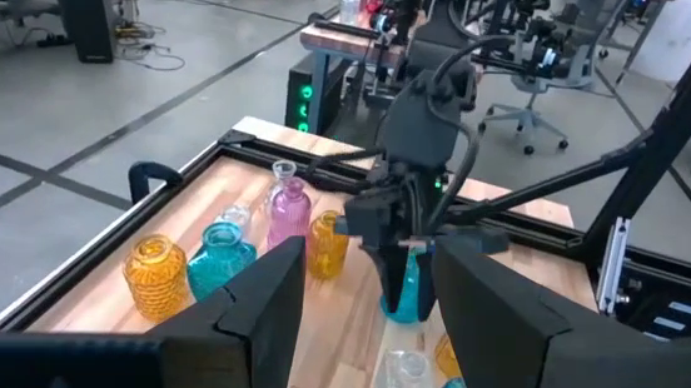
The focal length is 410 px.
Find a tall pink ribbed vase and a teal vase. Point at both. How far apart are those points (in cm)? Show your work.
Tall pink ribbed vase: pixel (292, 200), depth ≈ 59.8 cm
Teal vase: pixel (225, 255), depth ≈ 48.4 cm
Offset in the image plane ≈ 9.0 cm
Depth offset = 59.8 - 48.4 = 11.4 cm
Total distance = sqrt(offset in the image plane^2 + depth offset^2) = sqrt(9.0^2 + 11.4^2) = 14.5 cm
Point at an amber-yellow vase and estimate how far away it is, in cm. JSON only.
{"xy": [155, 259], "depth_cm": 47.9}
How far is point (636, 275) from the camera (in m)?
0.709
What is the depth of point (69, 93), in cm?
279.5
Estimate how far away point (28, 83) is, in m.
2.813
